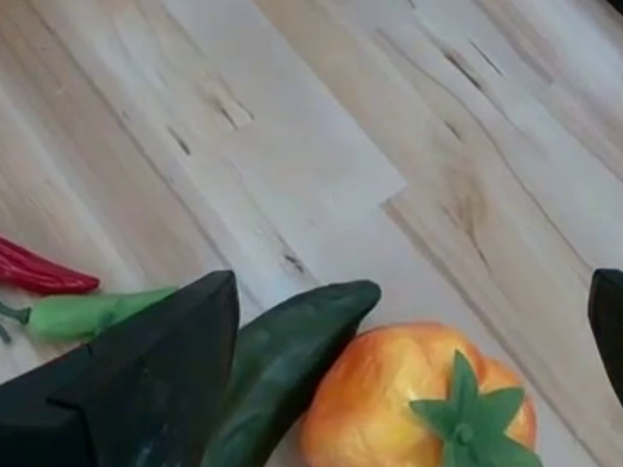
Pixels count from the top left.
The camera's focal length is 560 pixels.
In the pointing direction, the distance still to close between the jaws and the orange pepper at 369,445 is 0.038 meters.
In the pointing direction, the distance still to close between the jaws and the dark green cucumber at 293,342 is 0.083 meters.
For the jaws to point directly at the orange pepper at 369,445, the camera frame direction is down.
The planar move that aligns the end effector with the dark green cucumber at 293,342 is 0.039 meters left and 0.068 meters down.
